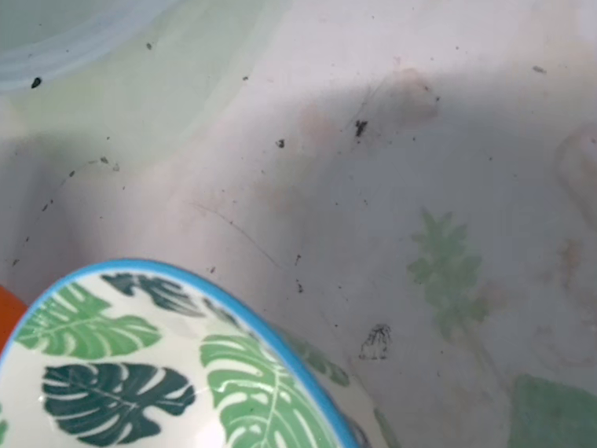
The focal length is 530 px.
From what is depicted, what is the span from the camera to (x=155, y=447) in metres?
0.150

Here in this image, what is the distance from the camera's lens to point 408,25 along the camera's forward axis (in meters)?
0.164

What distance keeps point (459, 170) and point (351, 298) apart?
4.9 centimetres

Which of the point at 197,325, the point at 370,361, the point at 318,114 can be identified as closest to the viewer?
the point at 197,325

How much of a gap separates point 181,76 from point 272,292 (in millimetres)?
90

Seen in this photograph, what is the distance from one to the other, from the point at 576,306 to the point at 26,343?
0.434 feet

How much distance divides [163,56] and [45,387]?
134 mm

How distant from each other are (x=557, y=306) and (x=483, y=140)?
48 millimetres

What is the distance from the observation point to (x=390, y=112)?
16.4 centimetres

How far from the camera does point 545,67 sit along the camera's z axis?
0.137 meters

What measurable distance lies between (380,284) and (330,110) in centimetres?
5.6

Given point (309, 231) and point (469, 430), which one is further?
point (309, 231)

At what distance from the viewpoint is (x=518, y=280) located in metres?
0.135

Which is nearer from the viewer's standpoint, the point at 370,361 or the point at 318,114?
the point at 370,361

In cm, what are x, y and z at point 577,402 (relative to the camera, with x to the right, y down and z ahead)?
(7.1, 4.3, 12.2)

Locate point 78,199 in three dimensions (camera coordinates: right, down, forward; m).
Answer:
(-0.091, -0.008, 0.250)

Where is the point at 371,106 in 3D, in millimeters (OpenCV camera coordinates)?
(24, -34, 168)

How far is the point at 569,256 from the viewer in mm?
128

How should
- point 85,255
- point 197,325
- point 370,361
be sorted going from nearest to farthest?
point 197,325 → point 370,361 → point 85,255

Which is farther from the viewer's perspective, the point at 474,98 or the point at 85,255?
the point at 85,255

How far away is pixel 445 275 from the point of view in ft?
0.483

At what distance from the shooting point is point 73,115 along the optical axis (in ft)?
0.848

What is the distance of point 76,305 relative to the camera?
0.128 metres
